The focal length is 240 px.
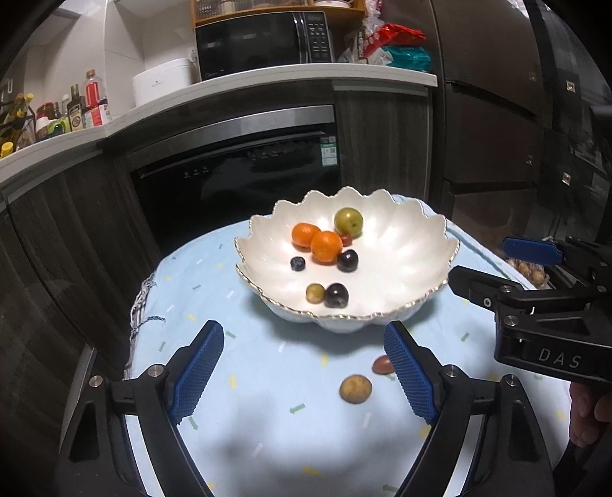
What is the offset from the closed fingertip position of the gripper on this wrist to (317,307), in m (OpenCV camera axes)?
(0.017, 0.021, 0.140)

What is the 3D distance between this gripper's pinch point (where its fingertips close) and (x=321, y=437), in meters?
0.12

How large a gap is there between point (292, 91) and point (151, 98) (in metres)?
0.54

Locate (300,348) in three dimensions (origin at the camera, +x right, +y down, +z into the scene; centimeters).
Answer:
(-0.3, 9.3, 23.5)

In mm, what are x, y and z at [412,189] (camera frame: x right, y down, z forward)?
(371, -238, 704)

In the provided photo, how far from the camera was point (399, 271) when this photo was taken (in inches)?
11.84

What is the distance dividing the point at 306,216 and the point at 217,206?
34.1 centimetres

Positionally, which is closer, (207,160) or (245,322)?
(245,322)

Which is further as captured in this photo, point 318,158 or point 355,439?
point 318,158

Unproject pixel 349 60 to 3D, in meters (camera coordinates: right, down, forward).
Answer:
(0.185, -0.792, 0.669)

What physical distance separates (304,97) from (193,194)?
1.296 ft

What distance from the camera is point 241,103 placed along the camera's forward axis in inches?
18.58

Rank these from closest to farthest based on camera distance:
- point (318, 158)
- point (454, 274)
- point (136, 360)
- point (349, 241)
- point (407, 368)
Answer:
1. point (407, 368)
2. point (454, 274)
3. point (136, 360)
4. point (349, 241)
5. point (318, 158)

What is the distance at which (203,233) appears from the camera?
657 mm

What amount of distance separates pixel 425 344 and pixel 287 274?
202mm

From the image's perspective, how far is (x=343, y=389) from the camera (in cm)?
17.8

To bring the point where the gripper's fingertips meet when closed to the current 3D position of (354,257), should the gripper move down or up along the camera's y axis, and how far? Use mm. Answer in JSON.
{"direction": "up", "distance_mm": 38}

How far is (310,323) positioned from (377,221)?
216 millimetres

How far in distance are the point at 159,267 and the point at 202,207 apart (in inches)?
10.93

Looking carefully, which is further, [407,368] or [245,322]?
[245,322]

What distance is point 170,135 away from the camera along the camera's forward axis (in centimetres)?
47.3

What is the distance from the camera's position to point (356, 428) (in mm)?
158

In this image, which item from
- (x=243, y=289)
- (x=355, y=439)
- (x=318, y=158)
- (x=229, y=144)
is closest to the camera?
(x=355, y=439)

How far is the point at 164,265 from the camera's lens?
39.0 centimetres

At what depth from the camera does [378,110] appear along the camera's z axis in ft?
1.76

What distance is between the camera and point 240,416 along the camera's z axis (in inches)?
6.91

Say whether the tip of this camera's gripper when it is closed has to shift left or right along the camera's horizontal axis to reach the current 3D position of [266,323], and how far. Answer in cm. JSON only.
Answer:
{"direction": "left", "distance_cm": 4.3}
